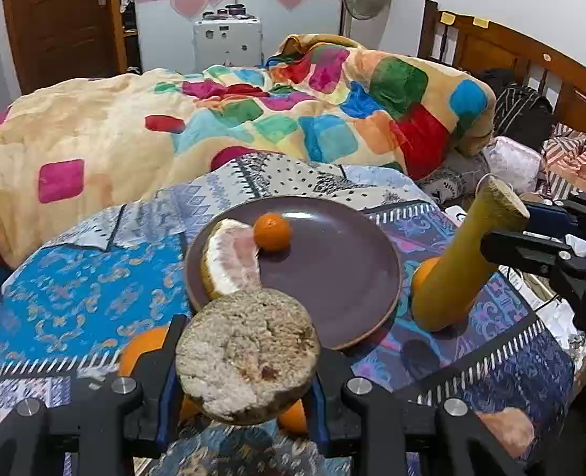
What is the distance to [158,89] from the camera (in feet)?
2.437

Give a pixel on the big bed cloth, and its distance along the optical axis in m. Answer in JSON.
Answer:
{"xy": [56, 281], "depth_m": 0.265}

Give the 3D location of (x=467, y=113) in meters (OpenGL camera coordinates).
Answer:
(0.393, 0.269, -0.609)

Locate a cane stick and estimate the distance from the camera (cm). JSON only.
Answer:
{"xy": [247, 364], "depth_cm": 7.0}

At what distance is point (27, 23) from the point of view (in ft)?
4.589

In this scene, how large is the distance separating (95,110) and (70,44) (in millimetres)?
1958

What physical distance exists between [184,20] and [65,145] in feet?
5.186

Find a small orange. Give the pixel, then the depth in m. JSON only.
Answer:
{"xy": [271, 232], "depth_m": 0.304}

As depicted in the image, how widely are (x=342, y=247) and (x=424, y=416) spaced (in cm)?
26.0

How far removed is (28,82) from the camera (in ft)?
5.545

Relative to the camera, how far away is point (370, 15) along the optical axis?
1.545 meters

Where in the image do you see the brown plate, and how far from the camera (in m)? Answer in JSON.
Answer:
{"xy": [337, 270], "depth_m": 0.306}

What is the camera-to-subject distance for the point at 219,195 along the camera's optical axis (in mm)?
465

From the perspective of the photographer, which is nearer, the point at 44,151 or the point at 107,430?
the point at 107,430

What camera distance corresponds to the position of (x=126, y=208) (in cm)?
43.5

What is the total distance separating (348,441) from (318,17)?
236.1cm

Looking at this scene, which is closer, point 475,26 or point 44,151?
point 44,151

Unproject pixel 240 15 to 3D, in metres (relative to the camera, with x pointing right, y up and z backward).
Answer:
(-0.240, 1.210, -1.464)

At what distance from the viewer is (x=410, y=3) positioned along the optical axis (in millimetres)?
1421

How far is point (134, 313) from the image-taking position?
256mm
